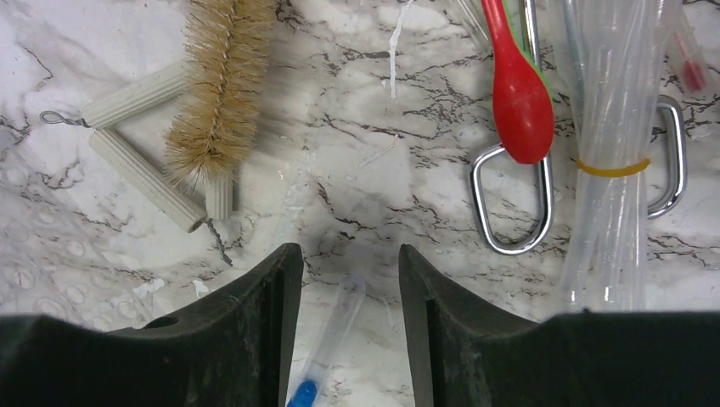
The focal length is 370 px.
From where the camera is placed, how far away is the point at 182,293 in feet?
0.583

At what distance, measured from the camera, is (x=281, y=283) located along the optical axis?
11.2 cm

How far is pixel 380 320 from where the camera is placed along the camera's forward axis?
6.77 inches

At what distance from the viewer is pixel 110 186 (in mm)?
163

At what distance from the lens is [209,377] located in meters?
0.062

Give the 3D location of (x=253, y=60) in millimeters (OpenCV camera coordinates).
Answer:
(-35, -47, 119)

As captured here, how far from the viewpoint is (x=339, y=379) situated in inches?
7.31

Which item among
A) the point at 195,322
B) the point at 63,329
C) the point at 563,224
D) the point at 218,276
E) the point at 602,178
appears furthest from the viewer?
the point at 218,276

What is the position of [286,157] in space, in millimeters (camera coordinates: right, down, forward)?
(-31, -20, 151)

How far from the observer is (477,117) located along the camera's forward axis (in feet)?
0.457

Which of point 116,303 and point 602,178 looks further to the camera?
point 116,303

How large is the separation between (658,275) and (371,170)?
0.421ft

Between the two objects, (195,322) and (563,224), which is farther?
(563,224)

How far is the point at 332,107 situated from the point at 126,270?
12.8cm

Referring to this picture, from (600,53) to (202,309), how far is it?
13.0cm

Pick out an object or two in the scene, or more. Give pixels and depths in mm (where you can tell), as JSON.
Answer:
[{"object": "tan-bristled wire brush", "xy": [219, 89]}, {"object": "marble tabletop", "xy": [365, 170], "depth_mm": 150}, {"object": "white-sleeved wire triangle", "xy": [140, 174]}, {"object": "red-tipped dropper", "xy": [520, 93], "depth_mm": 121}, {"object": "metal wire clamp", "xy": [509, 203]}]

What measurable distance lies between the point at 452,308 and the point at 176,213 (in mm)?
117

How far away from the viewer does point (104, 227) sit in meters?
0.170
